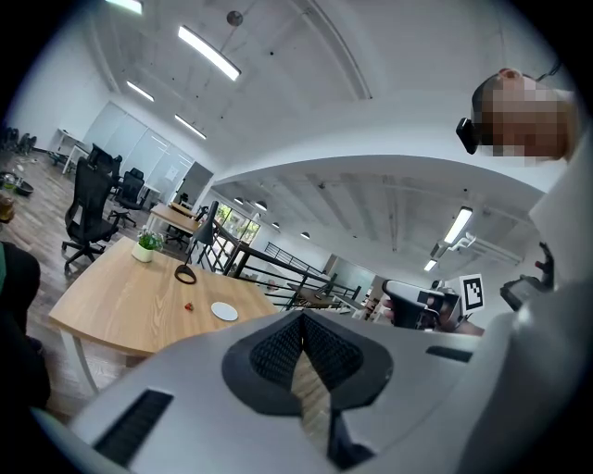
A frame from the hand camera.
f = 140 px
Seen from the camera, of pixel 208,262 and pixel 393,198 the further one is pixel 393,198.
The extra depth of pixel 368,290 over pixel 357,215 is one hundred sixty-seven centimetres.
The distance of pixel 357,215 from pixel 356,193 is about one hundred thirteen centimetres.
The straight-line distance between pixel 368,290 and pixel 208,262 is six hundred sixty-one centimetres.
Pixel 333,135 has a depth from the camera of one hundred thirty-nine centimetres.
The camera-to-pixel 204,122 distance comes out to three hundred twenty-three centimetres.
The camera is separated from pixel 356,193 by three hundred forty-five centimetres.
